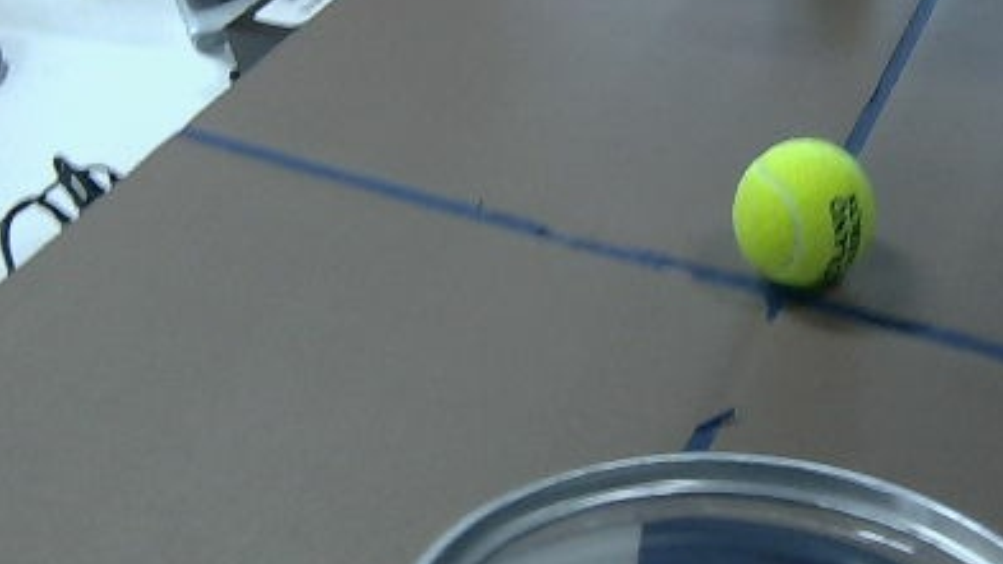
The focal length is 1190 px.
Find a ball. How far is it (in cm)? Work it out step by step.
Pixel: (800, 215)
Edges: (803, 139), (803, 287)
Span in the image = 287 - 139 = 148 px
True span ~ 7.2 cm
Depth = focal length * true span / span in the image = 1190 * 7.2 / 148 = 57.9 cm
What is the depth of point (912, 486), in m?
0.494
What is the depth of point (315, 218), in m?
0.665
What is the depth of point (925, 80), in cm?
71.2
